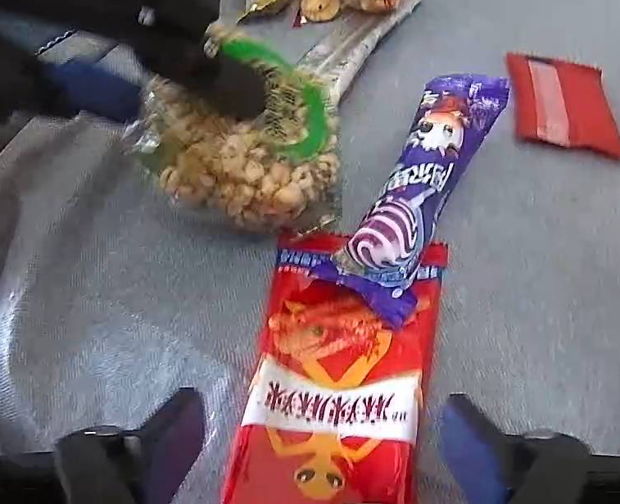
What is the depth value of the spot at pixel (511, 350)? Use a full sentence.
Relative to the camera, the spot at pixel (511, 350) sits at a depth of 0.201 meters.
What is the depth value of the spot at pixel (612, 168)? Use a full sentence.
Relative to the camera, the spot at pixel (612, 168) sits at a depth of 0.260 meters.
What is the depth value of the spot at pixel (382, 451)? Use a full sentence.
Relative to the camera, the spot at pixel (382, 451) sits at a depth of 0.169 meters.
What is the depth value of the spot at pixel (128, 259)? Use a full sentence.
Relative to the camera, the spot at pixel (128, 259) sits at a depth of 0.234 meters.
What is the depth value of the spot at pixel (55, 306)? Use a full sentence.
Relative to the camera, the spot at pixel (55, 306) sits at a depth of 0.219 meters.
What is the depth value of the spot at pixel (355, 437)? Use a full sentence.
Relative to the camera, the spot at pixel (355, 437) sits at a depth of 0.173 meters.
